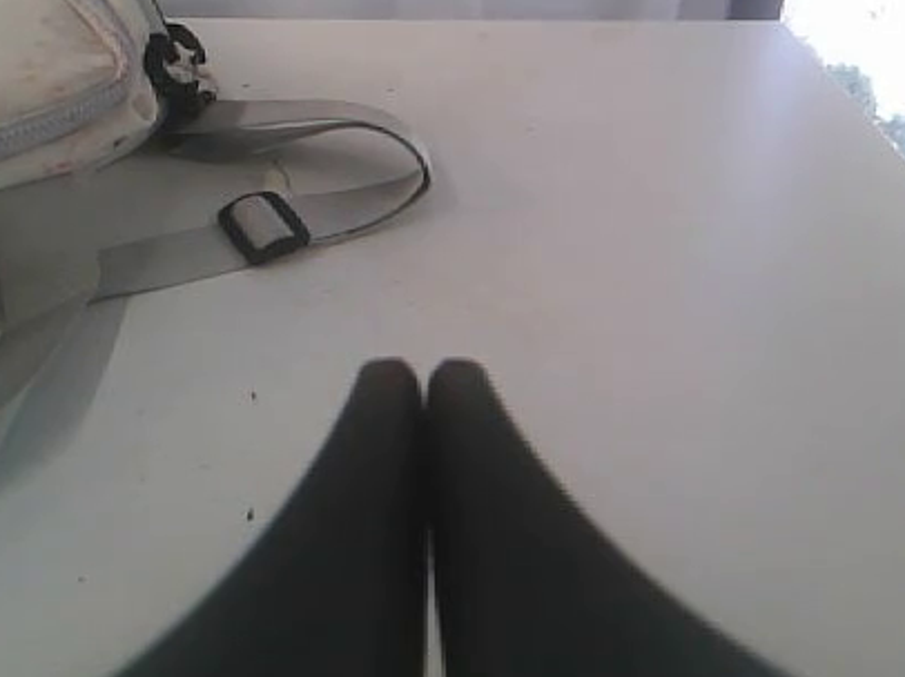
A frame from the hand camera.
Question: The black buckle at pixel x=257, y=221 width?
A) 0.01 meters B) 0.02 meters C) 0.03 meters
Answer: C

